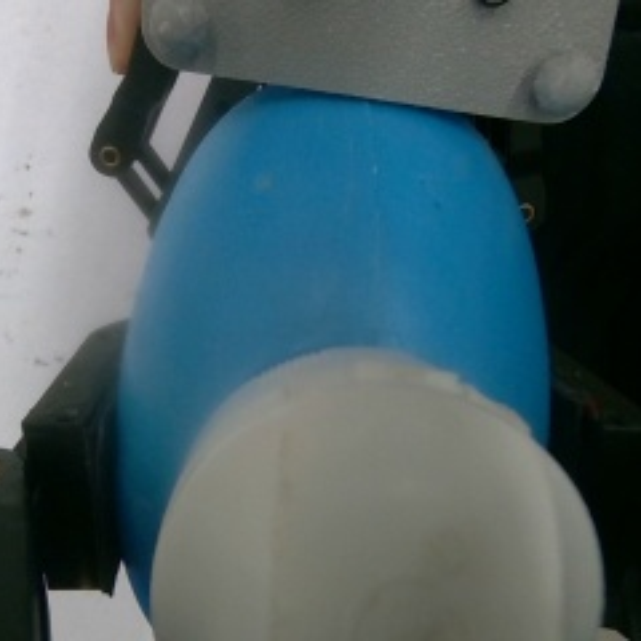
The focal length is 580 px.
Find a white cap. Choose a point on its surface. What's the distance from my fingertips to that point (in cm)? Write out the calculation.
Where the fingertips would meet: pixel (301, 359), depth: about 11.4 cm
White cap: pixel (377, 516), depth: about 5.5 cm
Ahead = object depth - fingertip depth = 5.5 - 11.4 = -5.9 cm
Right of the fingertips: about 0.2 cm
Down from the fingertips: about 1.1 cm
Distance = sqrt(ahead^2 + right^2 + down^2) = sqrt((-5.9)^2 + 0.2^2 + 1.1^2) = 6.0 cm
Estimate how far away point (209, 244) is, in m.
0.079
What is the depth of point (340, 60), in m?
0.084
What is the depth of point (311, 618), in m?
0.053
